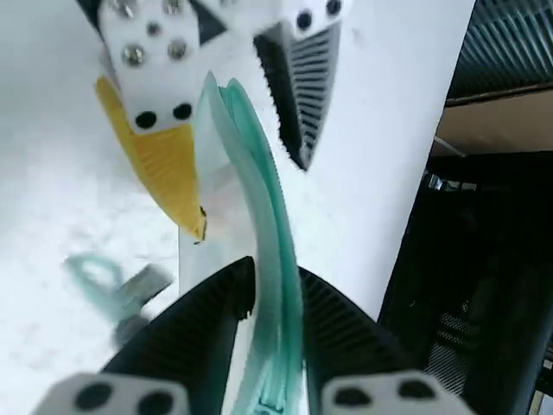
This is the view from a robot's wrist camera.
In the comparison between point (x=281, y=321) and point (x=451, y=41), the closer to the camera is point (x=281, y=321).
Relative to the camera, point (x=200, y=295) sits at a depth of 11.8 cm.
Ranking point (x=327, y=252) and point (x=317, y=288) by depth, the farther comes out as point (x=327, y=252).
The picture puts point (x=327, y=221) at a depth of 47.3 cm.
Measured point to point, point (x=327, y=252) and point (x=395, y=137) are 18.4 cm apart.
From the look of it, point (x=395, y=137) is 53.0 cm from the camera.
